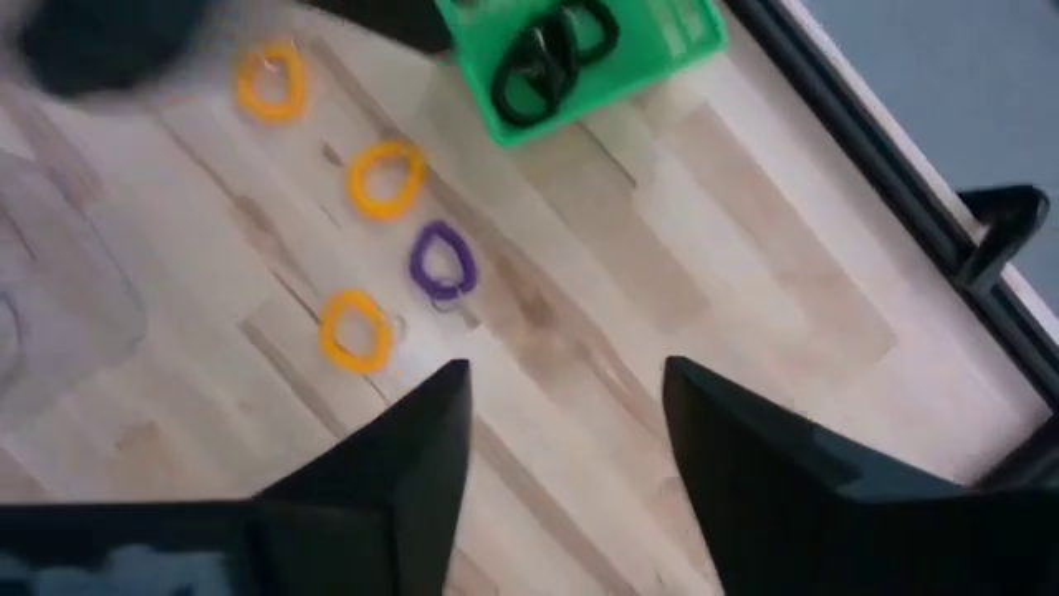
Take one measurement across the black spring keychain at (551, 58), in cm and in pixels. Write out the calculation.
Actual size ≈ 4.7 cm
Opposite edges: (522, 32), (575, 81)
Size in the image = √((575 − 522)² + (81 − 32)²) = 72 px
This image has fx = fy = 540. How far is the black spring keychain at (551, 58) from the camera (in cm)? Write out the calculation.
Depth = focal length × actual size / size in the image = 540 × 4.7 / 72 = 35.2 cm
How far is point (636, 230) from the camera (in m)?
0.378
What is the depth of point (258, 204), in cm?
37.1
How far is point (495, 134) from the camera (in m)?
0.317
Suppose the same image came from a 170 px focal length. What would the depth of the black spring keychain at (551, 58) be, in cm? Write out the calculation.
Depth = focal length × actual size / size in the image = 170 × 4.7 / 72 = 11.1 cm
